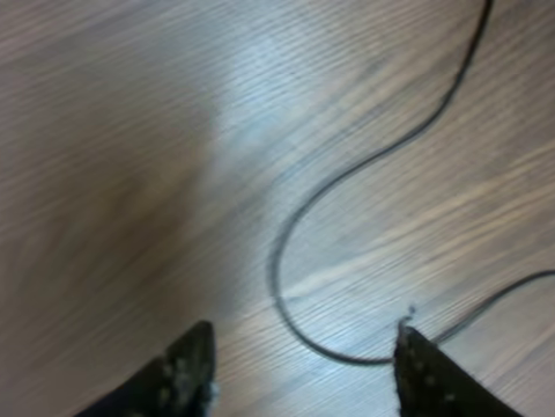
In camera coordinates, the surface at [87, 161] has a depth of 24.9 cm.
Measured in 3D, the distance from the surface at [128, 184] to the surface at [442, 176] is 22.8 cm.
The surface at [112, 313] is at a depth of 27.2 cm.
